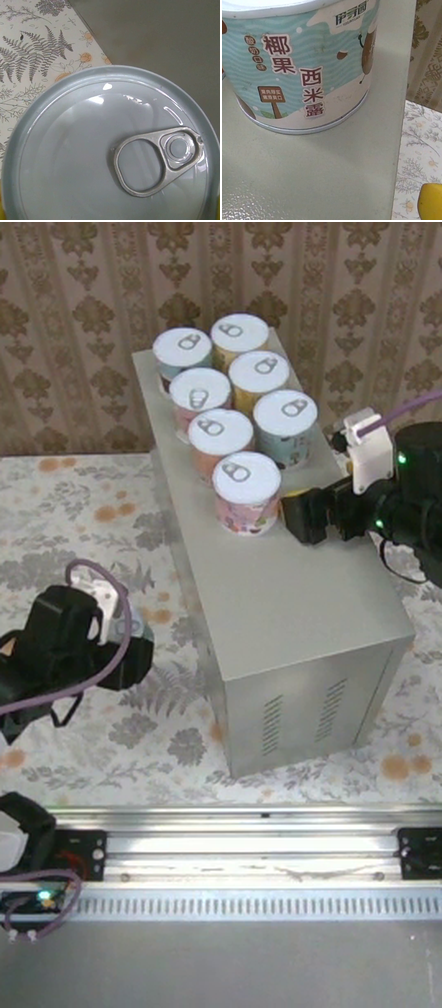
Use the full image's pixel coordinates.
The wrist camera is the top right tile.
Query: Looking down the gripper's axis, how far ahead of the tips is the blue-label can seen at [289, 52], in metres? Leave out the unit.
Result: 0.007
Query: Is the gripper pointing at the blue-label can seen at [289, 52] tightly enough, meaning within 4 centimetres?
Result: No
